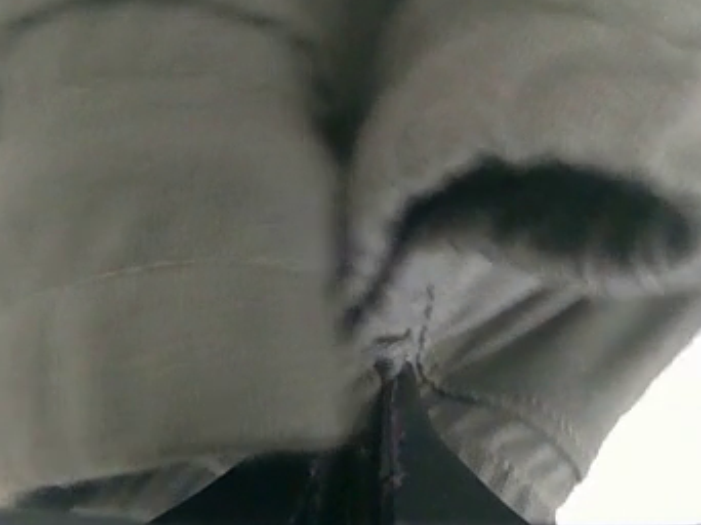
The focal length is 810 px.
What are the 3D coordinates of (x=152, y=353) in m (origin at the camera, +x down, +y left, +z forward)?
(0.011, 0.023, 0.095)

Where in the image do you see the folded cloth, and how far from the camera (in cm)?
[218, 197], 10.6 cm

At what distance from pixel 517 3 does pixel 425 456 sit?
0.239 feet

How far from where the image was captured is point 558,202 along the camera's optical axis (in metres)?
0.136

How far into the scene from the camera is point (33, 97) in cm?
10.8

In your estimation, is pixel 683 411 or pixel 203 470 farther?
pixel 683 411

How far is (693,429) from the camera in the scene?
358 millimetres

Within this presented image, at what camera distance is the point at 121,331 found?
0.096 meters

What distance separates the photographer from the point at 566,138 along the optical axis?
0.116 meters

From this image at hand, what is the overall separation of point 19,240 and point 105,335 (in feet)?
0.059

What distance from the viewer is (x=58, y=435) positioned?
3.67 inches

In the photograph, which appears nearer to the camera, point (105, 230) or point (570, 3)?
point (105, 230)

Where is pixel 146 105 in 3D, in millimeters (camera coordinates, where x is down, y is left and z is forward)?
(-21, 27, 108)

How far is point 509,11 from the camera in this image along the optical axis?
0.125 meters

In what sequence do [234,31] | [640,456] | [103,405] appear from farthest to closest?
[640,456]
[234,31]
[103,405]

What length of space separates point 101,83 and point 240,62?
0.019m

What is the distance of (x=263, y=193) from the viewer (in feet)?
0.356
